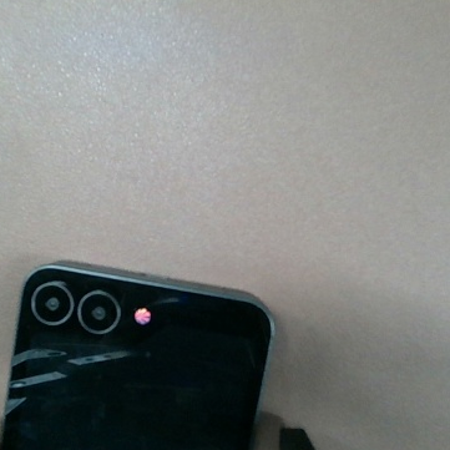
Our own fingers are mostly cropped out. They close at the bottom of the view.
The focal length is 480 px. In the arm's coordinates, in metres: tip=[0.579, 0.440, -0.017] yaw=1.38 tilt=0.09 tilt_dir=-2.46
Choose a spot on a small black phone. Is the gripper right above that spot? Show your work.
Small black phone: at (134, 413)
Going straight down, the gripper lands at: (142, 439)
Gap right in the picture ≈ 0.001 m
Gap up in the picture ≈ 0.019 m
Picture right, in the arm's axes = (cos(yaw), sin(yaw)) = (cos(1.38), sin(1.38)) = (0.190, 0.982)
Picture up, in the arm's axes = (-sin(yaw), cos(yaw)) = (-0.982, 0.190)
Move = gap right × picture right + gap up × picture up = 0.001 × (0.190, 0.982) + 0.019 × (-0.982, 0.190) = (-0.018, 0.005) m
Goal = tip + move = (0.579, 0.440) + (-0.018, 0.005) = (0.561, 0.445) m
Distance to move = √((-0.018)² + 0.005²) = 0.019 m
Lined up (within 0.02 m)? 0.019 < 0.02, so yes
